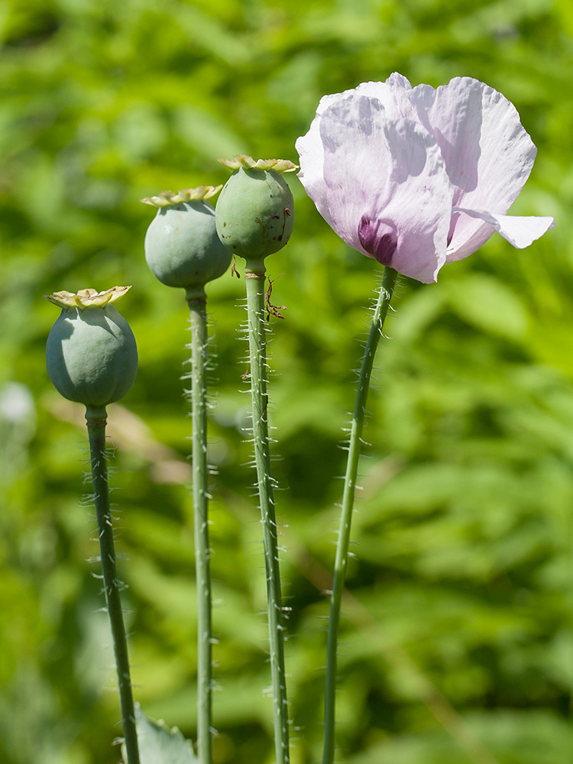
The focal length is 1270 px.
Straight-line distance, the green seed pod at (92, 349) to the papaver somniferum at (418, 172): 120 millimetres.
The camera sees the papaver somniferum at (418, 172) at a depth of 414 millimetres.
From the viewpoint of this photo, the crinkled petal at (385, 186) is 428 millimetres away.
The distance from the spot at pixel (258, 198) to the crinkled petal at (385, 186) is 48 millimetres.
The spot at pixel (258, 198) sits 407 millimetres from the camera.
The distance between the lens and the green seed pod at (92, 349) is 410 millimetres.
